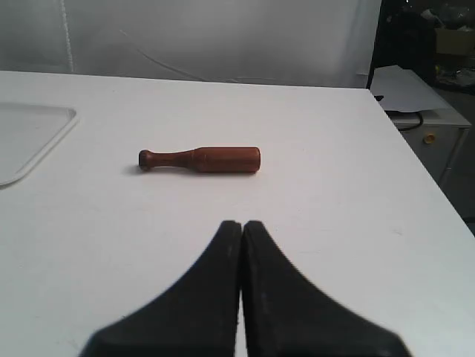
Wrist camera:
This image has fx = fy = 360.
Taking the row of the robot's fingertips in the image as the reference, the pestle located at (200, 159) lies above it.
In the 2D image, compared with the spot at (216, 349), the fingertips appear higher.
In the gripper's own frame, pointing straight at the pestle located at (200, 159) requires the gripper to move down.
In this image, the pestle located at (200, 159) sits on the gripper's left.
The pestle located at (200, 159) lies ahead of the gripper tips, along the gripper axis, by 32 centimeters.
